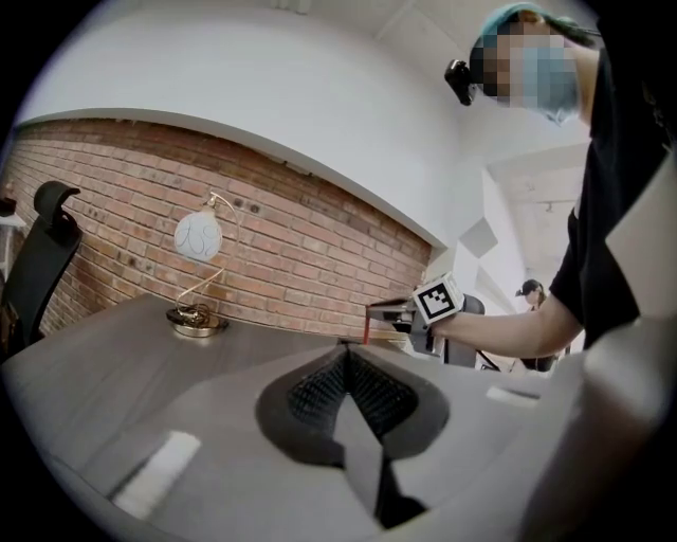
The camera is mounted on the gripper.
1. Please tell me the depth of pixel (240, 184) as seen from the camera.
20.9 in
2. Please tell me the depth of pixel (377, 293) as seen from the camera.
33.1 in
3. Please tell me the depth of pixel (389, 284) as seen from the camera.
34.5 in
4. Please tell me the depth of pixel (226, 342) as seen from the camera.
15.2 in
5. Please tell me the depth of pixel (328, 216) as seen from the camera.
27.5 in
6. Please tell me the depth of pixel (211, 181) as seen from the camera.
18.8 in
